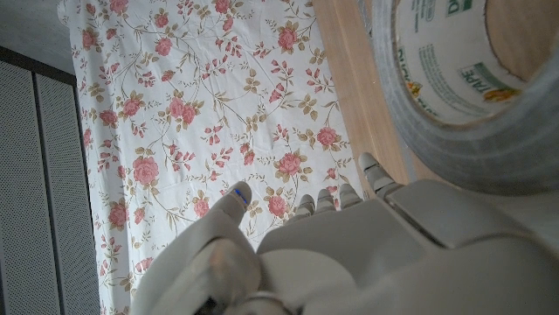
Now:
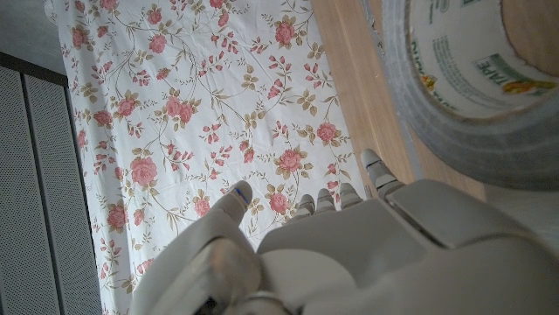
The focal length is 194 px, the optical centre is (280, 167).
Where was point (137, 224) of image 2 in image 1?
[137, 222]
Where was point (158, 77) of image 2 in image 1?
[163, 79]
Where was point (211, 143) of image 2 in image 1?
[212, 145]
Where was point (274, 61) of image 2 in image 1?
[277, 66]
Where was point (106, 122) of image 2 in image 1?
[111, 121]
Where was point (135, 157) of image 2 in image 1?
[138, 156]
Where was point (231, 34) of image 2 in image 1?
[235, 38]
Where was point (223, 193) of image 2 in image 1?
[222, 194]
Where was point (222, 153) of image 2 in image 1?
[222, 155]
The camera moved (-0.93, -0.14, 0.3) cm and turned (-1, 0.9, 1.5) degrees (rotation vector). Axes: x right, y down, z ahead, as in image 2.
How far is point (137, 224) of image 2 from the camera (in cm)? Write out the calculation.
Same point in image 1: (137, 222)
Lens distortion: small
With the camera's turn undone = (137, 222) rotated by (1, -0.9, -1.5) degrees = (134, 223)
Parallax in x = 134 - 137 = -3 px, too small to triangulate
Estimated depth: about 52.4 cm
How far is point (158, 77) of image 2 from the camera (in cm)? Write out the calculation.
Same point in image 1: (163, 79)
Lens distortion: small, but non-square pixels can throw off triangulation
Estimated depth: about 57.7 cm
